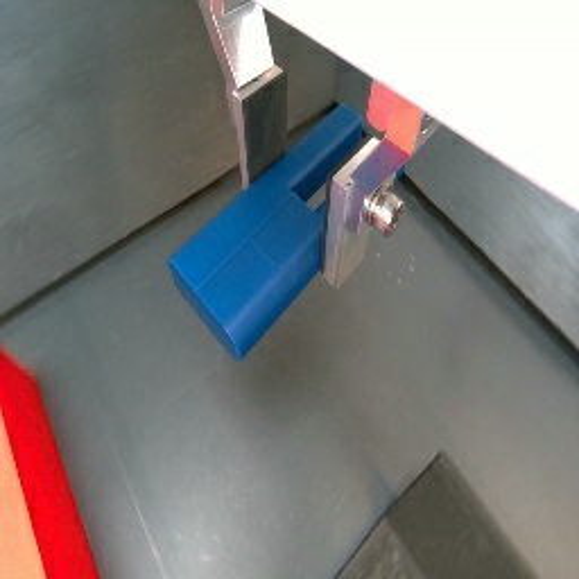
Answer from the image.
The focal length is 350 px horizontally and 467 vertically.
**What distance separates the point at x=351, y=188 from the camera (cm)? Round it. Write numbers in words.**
Ten centimetres.

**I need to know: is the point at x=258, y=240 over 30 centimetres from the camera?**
No.

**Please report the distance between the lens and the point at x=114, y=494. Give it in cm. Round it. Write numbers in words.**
Nineteen centimetres.

